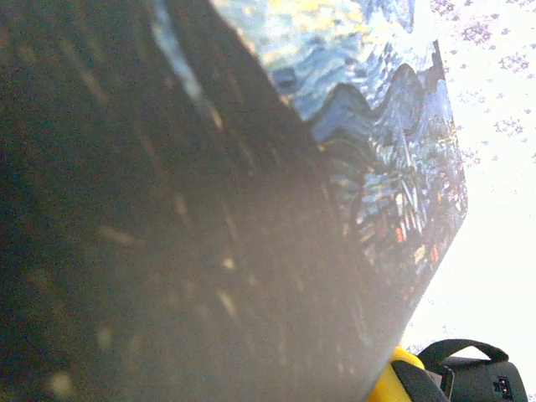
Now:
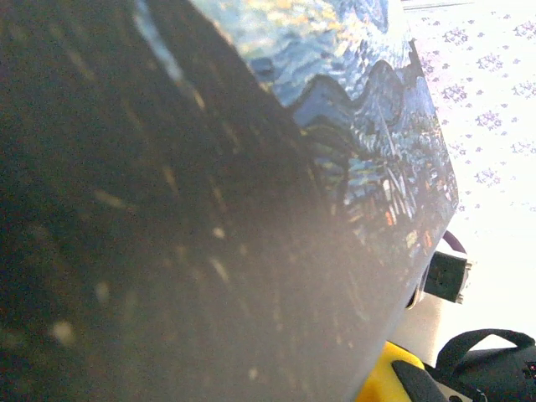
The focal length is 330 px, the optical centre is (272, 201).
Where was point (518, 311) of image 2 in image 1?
out of view
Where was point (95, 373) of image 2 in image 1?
out of view
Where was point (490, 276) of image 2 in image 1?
out of view
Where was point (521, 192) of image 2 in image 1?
out of view
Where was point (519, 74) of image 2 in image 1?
out of view
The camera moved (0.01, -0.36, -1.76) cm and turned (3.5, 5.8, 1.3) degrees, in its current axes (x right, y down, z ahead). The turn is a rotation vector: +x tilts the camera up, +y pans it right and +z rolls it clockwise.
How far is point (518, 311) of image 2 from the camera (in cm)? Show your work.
Match in image 1: out of view, so can't triangulate
Depth by eye ≈ 65.9 cm
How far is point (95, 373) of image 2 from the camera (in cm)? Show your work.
Match in image 1: out of view, so can't triangulate
Depth by eye ≈ 3.5 cm
